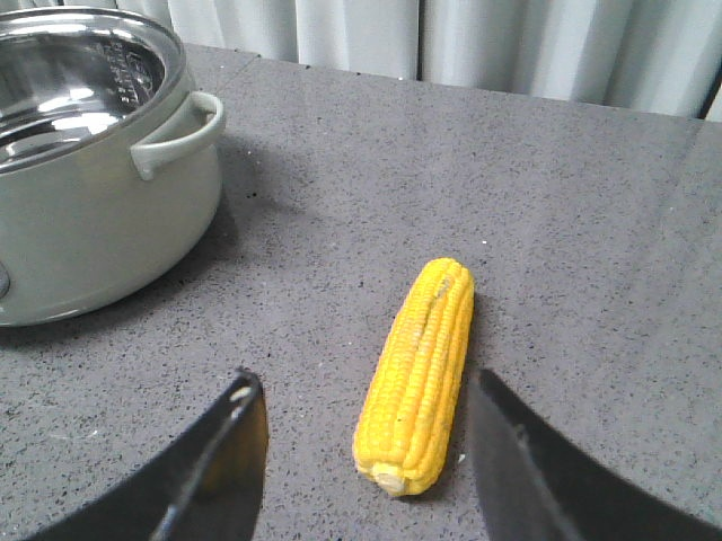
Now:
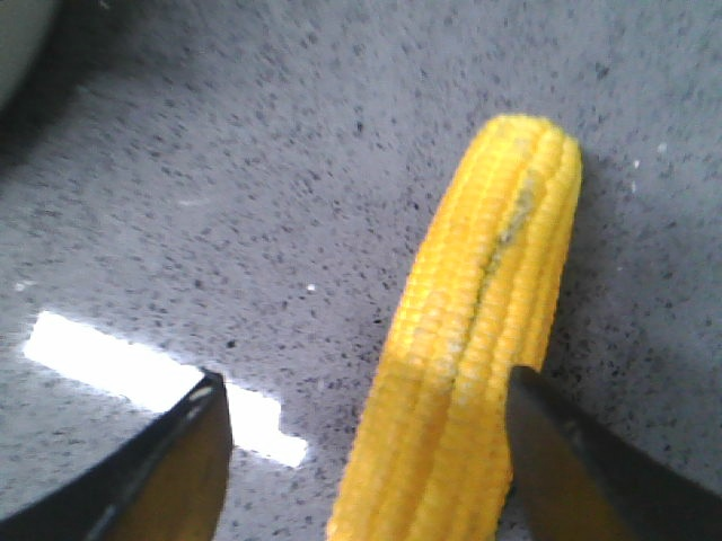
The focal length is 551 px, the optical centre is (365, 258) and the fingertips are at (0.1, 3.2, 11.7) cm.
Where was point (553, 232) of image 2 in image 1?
[460, 298]
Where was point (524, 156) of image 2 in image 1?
[443, 269]
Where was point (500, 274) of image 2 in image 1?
[436, 308]
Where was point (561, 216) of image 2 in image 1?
[464, 294]
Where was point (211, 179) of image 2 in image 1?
[279, 306]
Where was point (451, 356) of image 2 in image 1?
[415, 342]
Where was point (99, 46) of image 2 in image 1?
[221, 251]
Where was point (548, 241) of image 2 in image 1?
[458, 301]
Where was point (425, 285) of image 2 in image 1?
[401, 319]
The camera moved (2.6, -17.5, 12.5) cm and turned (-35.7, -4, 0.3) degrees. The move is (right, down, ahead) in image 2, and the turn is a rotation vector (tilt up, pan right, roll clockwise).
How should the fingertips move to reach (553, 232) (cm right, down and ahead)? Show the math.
Same point in image 1: (460, 298)
Lens distortion: small
Corrected for the turn = (460, 298) rotated by (35.7, 4, -0.3) degrees = (521, -84)
Shift in y = -84 - 232 = -316 px
Pixels from centre = -84 - 258 = -342 px
Depth = (focal length * move down - pixels from centre * move ahead) / shift = (551 * (-17.5) - (-342) * 12.5) / (-316) = (-9642.5 - (-4275)) / (-316) = -5367.5 / (-316) = 17.0 cm
Right of the camera = (x - centre x) * depth / focal length = (553 - 365) * 17.0 / 551 = 5.8 cm
Down from the camera = (y - centre y) * depth / focal length = (232 - 258) * 17.0 / 551 = -0.8 cm
From the fingertips = (right, down, depth) - fingertips = (5.8, -0.8, 17.0) - (0.1, 3.2, 11.7) = (5.7, -4.0, 5.3) cm
Would closing now pinch that exact spot? no
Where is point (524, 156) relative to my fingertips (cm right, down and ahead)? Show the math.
Same point in image 1: (443, 269)
Lens distortion: small
Corrected for the turn = (443, 269) rotated by (35.7, 4, -0.3) degrees = (504, -125)
Shift in y = -125 - 156 = -281 px
Pixels from centre = -125 - 258 = -383 px
Depth = (focal length * move down - pixels from centre * move ahead) / shift = (551 * (-17.5) - (-383) * 12.5) / (-281) = (-9642.5 - (-4787.5)) / (-281) = -4855 / (-281) = 17.3 cm
Right of the camera = (x - centre x) * depth / focal length = (524 - 365) * 17.3 / 551 = 5.0 cm
Down from the camera = (y - centre y) * depth / focal length = (156 - 258) * 17.3 / 551 = -3.2 cm
From the fingertips = (right, down, depth) - fingertips = (5.0, -3.2, 17.3) - (0.1, 3.2, 11.7) = (4.9, -6.4, 5.6) cm
Would closing now pinch that exact spot? no
